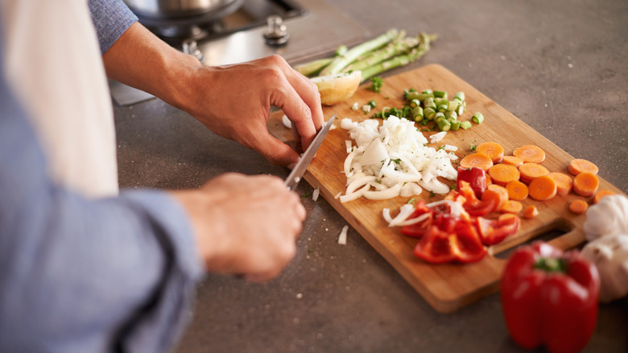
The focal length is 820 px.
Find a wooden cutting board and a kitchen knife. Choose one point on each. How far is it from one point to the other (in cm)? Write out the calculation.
Wooden cutting board: at (398, 246), depth ≈ 85.1 cm
Kitchen knife: at (307, 156), depth ≈ 94.0 cm
Gap in the image plane ≈ 13.4 cm
Depth gap = 94.0 - 85.1 = 8.9 cm
Distance = √(gap in the image plane² + depth gap²) = √(13.4² + 8.9²) = 16.1 cm
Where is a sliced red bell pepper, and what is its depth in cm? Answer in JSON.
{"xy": [451, 244], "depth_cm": 82.4}
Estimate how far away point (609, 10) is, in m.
1.317
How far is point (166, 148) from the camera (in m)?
1.029
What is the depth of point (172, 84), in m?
0.963
